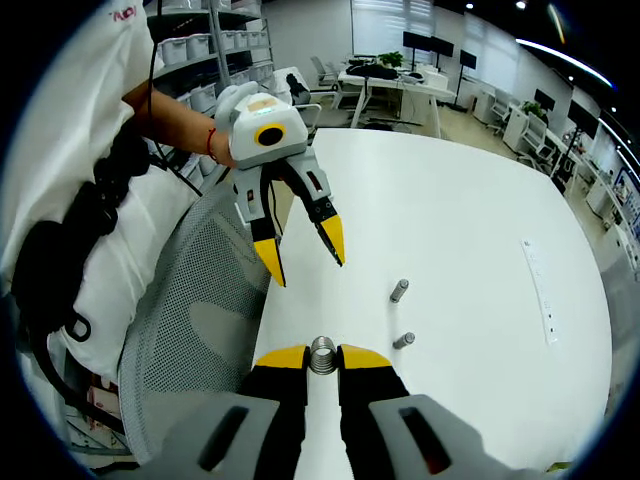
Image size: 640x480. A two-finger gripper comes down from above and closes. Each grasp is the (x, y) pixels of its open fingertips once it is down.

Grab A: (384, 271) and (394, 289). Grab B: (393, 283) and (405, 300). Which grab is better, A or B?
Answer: B

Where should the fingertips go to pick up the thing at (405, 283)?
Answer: [[388, 285], [408, 298]]

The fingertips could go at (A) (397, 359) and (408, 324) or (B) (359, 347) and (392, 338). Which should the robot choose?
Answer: A

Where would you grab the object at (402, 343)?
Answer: [[396, 331], [408, 352]]

